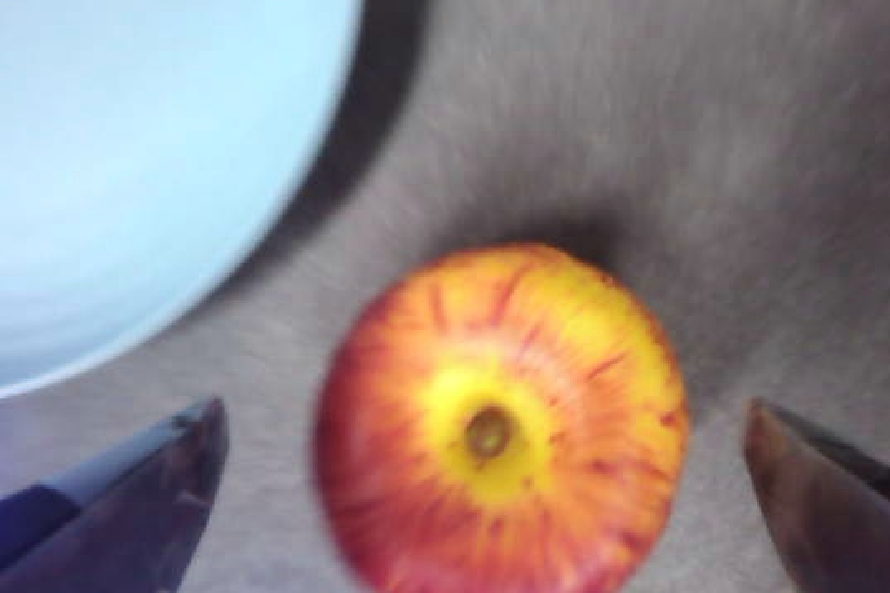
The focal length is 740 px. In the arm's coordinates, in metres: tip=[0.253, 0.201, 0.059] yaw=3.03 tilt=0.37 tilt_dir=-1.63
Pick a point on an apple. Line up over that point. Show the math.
Apple: at (501, 429)
Going straight down, the gripper lands at: (489, 418)
Error right in the image ≈ 0.002 m
Error up in the image ≈ -0.001 m
Image right, in the arm's axes = (cos(yaw), sin(yaw)) = (cos(3.03), sin(3.03)) = (-0.994, 0.111)
Image up, in the arm's axes = (-sin(yaw), cos(yaw)) = (-0.111, -0.994)
Move = error right · image right + error up · image up = 0.002 · (-0.994, 0.111) + (-0.001) · (-0.111, -0.994) = (-0.002, 0.001) m
New position = tip + move = (0.253, 0.201) + (-0.002, 0.001) = (0.251, 0.202) m
Length of the move = √((-0.002)² + 0.001²) = 0.002 m
Already lined up (within 0.02 m)? 0.002 < 0.02, so yes
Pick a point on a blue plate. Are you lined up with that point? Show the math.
Blue plate: at (154, 32)
Going straight down, the gripper lands at: (489, 418)
Error right in the image ≈ -0.083 m
Error up in the image ≈ 0.084 m
Image right, in the arm's axes = (cos(yaw), sin(yaw)) = (cos(3.03), sin(3.03)) = (-0.994, 0.111)
Image up, in the arm's axes = (-sin(yaw), cos(yaw)) = (-0.111, -0.994)
Move = error right · image right + error up · image up = -0.083 · (-0.994, 0.111) + 0.084 · (-0.111, -0.994) = (0.073, -0.093) m
New position = tip + move = (0.253, 0.201) + (0.073, -0.093) = (0.326, 0.108) m
Length of the move = √(0.073² + (-0.093)²) = 0.118 m
Lined up (within 0.02 m)? 0.118 ≥ 0.02, so no
